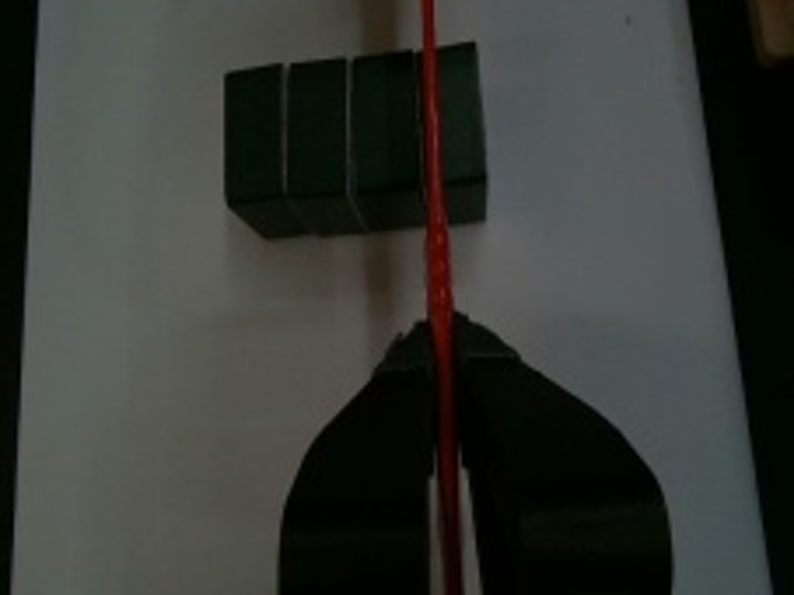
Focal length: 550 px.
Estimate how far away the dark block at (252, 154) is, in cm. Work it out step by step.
Physical span: about 1.7 cm
Opposite edges: (224, 158), (280, 151)
Span in pixels = sqrt((280 - 224)^2 + (158 - 151)^2) = 56 px
Depth = focal length * physical span / span in pixels = 550 * 1.7 / 56 = 16.7 cm
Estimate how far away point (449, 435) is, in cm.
11.0
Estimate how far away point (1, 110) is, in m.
0.205
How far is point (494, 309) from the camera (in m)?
0.178
